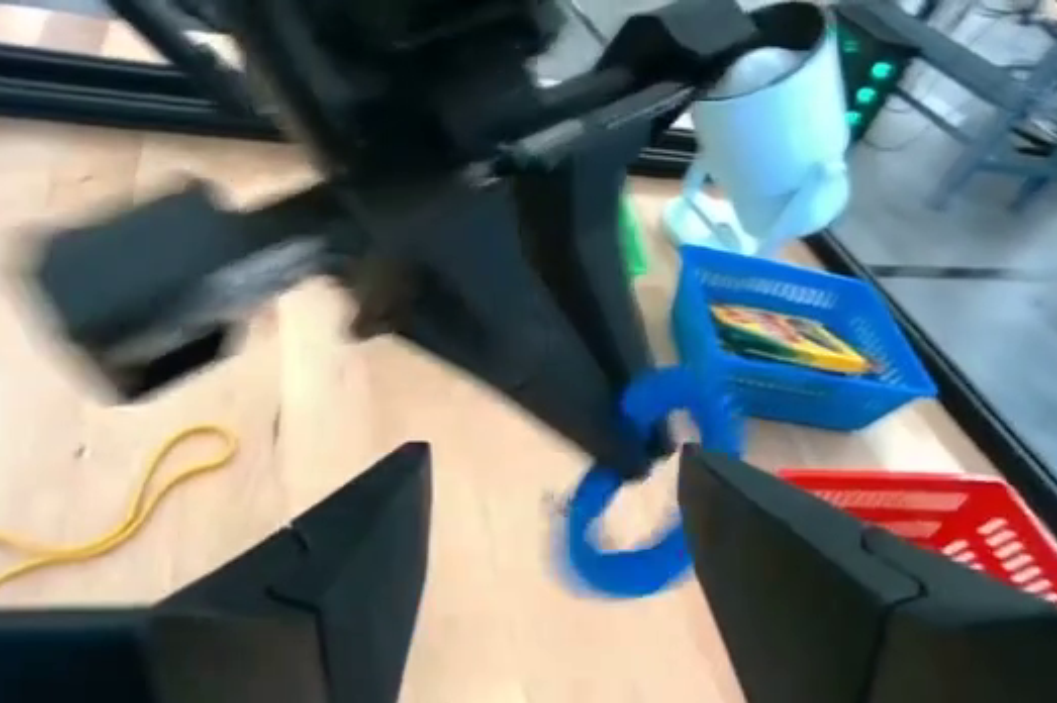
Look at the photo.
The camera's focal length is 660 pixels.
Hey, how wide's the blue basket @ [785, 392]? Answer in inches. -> 6.3 in
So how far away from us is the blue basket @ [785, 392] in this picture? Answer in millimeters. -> 412 mm
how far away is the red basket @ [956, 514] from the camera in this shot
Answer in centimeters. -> 37.3 cm
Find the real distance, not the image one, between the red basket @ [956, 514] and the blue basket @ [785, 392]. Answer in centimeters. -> 11.4 cm
